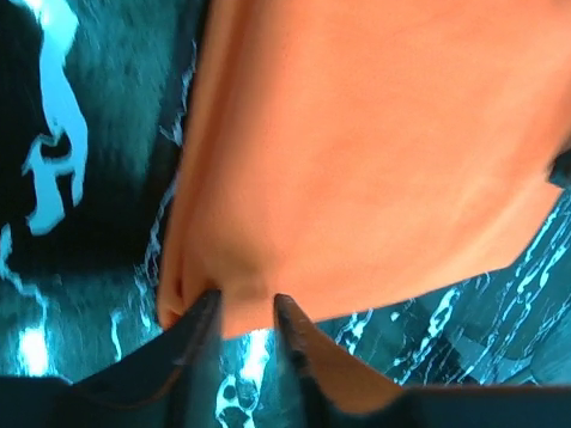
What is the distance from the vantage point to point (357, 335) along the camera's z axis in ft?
0.804

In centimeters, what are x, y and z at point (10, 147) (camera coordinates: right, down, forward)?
(-5.8, -1.4, 9.5)

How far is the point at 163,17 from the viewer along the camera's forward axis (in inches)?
4.07

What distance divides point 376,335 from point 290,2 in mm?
195

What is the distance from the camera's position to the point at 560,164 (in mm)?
226

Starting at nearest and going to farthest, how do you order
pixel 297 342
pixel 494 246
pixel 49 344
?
pixel 297 342 < pixel 49 344 < pixel 494 246

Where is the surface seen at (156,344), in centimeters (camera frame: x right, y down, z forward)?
(-2.7, 2.8, 9.5)

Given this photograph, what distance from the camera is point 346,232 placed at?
0.170 metres

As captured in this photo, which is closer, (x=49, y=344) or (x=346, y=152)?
(x=49, y=344)

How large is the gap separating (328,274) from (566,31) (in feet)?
0.433

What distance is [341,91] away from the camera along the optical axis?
13.8 cm

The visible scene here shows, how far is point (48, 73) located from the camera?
9.3 cm

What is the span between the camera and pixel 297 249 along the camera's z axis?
0.517 ft

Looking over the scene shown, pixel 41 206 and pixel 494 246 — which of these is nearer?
pixel 41 206

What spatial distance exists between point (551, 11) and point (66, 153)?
0.175 meters

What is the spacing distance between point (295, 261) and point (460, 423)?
128 mm

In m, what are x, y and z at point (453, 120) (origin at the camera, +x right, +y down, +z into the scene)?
(0.060, -0.034, 0.176)

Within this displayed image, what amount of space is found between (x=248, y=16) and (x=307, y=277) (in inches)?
3.61

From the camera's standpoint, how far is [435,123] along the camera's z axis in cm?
17.1

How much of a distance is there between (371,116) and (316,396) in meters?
0.102

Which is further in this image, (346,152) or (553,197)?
(553,197)

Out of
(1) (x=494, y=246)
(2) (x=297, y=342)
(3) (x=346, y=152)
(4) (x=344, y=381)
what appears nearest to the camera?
(4) (x=344, y=381)

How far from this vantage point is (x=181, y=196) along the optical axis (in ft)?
0.414
